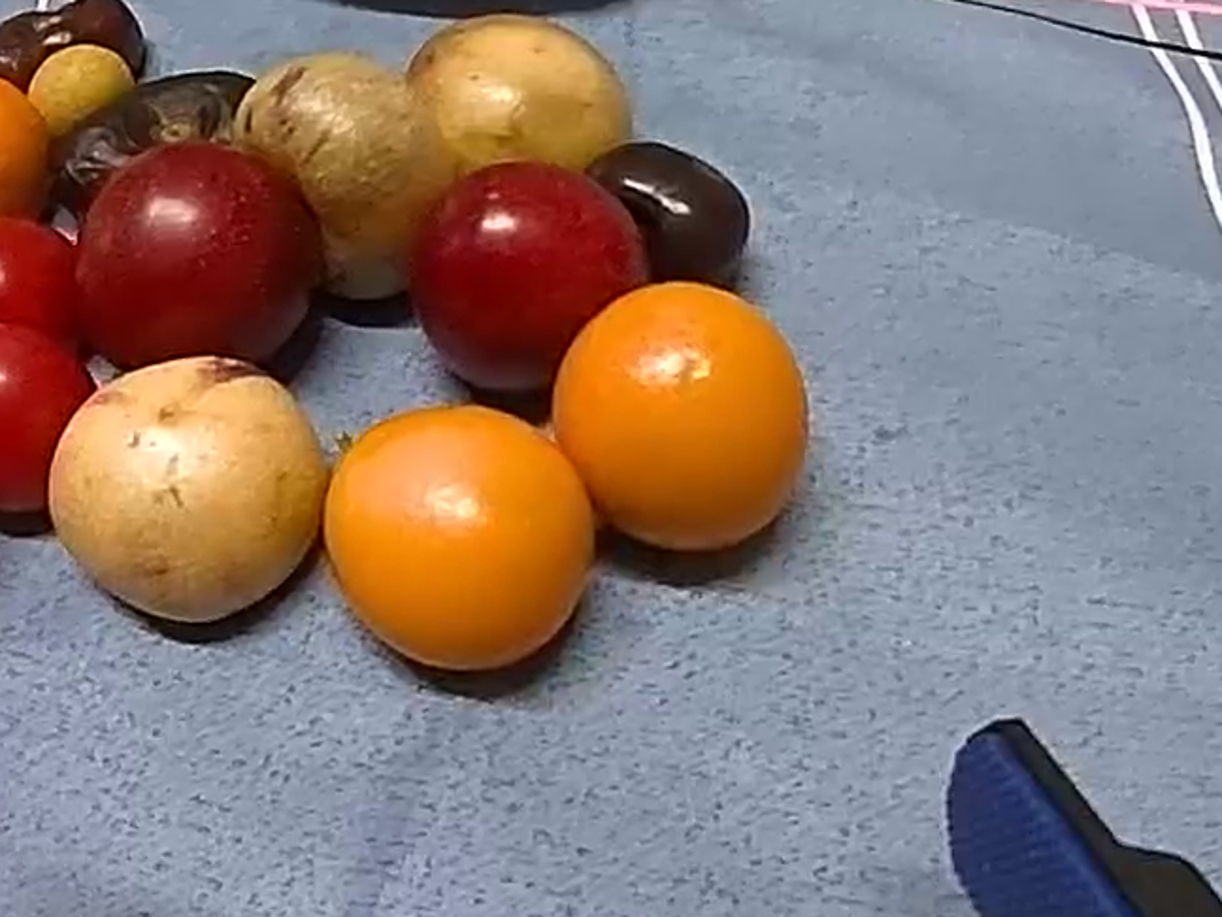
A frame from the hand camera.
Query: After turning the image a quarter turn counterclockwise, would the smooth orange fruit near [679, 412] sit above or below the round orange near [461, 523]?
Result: above
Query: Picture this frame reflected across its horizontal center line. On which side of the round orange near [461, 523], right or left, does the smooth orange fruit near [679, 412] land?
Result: right
